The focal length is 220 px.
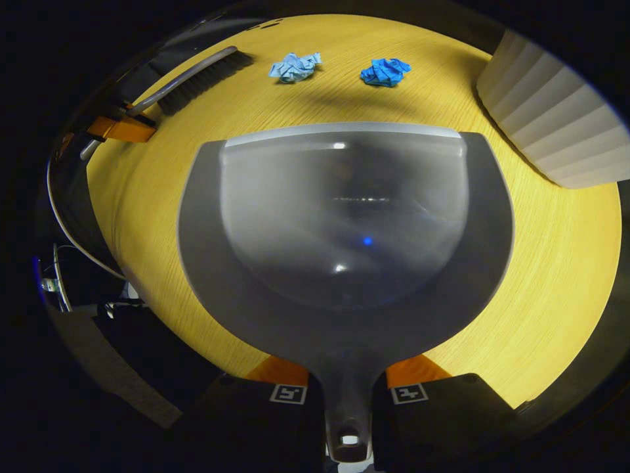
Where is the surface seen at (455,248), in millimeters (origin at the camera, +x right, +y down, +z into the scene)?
(100, 10, 127)

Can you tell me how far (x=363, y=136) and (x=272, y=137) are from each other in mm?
69

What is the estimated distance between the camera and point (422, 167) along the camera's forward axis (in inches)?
5.15

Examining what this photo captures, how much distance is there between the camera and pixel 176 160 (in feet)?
0.562

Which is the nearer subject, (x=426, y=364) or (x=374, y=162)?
(x=426, y=364)

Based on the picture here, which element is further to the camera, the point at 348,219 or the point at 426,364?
the point at 348,219

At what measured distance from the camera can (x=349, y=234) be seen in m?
0.140

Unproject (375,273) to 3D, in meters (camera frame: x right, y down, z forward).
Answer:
(0.041, 0.029, 0.138)

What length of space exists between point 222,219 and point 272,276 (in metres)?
0.064

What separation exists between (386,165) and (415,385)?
15.1cm

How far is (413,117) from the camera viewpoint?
0.447 ft

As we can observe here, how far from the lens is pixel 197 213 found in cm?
13.3

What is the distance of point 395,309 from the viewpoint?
127 millimetres

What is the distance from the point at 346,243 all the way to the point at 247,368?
0.514 feet

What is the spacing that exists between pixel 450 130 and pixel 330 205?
0.416 feet

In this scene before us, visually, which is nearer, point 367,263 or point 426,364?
point 426,364

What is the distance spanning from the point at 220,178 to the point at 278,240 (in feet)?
0.255

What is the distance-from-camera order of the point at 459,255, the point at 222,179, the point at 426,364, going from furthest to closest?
1. the point at 222,179
2. the point at 459,255
3. the point at 426,364

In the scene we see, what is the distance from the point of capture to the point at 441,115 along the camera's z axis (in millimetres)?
131

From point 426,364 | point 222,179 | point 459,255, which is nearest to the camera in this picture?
point 426,364

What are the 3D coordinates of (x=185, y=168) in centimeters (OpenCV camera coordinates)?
(-13.0, -7.5, 16.8)

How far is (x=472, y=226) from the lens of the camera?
117mm

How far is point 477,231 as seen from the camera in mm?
112
